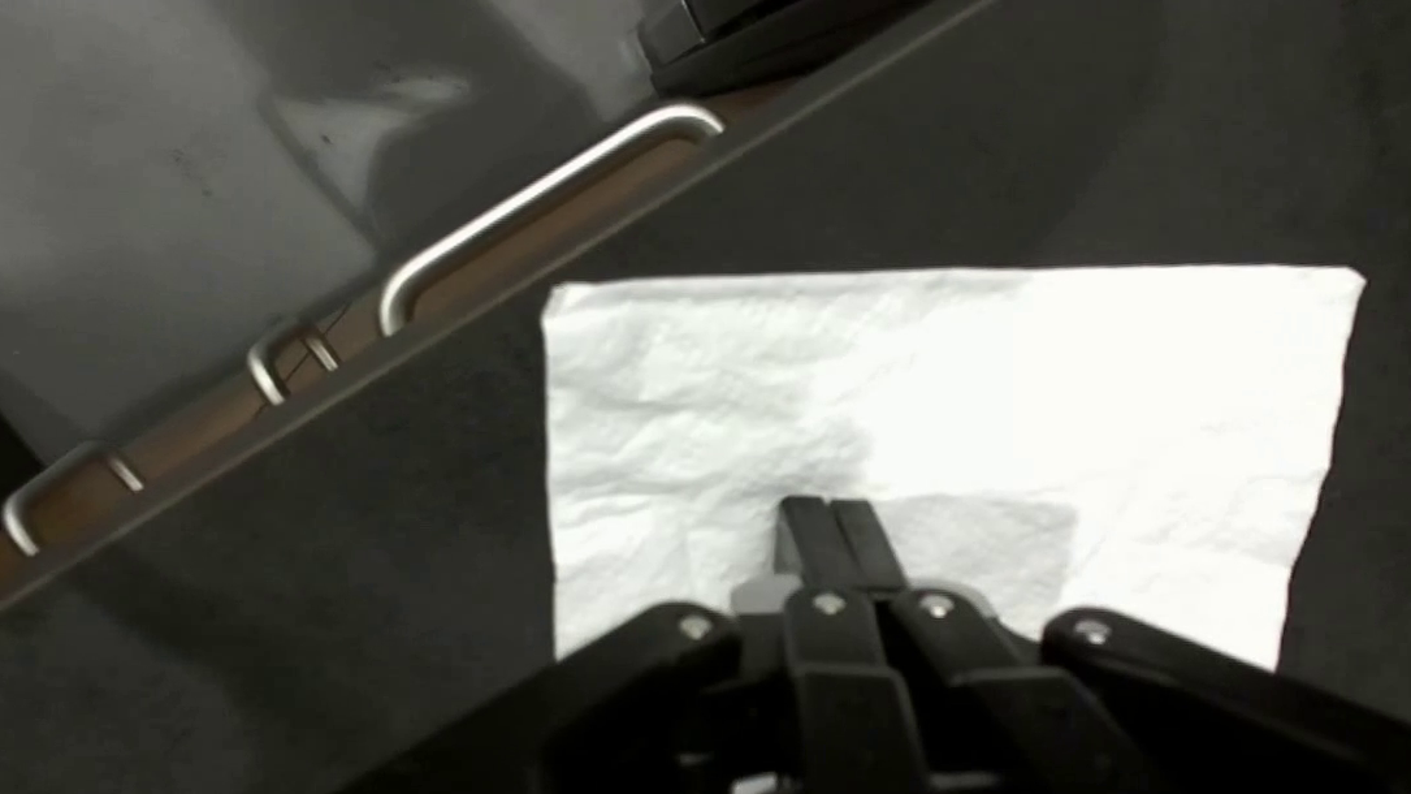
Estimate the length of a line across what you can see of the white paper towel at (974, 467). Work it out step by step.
Real size ≈ 14.8 cm
Edge pixels: (546, 467), (1328, 467)
Size in pixels = 1328 − 546 = 782 px
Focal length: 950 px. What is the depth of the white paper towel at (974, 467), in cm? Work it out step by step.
Distance from the camera = focal length × real size / size in pixels = 950 × 14.8 / 782 = 18.0 cm
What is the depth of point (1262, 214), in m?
0.168
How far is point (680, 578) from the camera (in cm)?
16.8
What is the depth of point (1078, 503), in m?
0.175
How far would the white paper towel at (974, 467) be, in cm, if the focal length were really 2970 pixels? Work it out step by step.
Distance from the camera = focal length × real size / size in pixels = 2970 × 14.8 / 782 = 56.2 cm
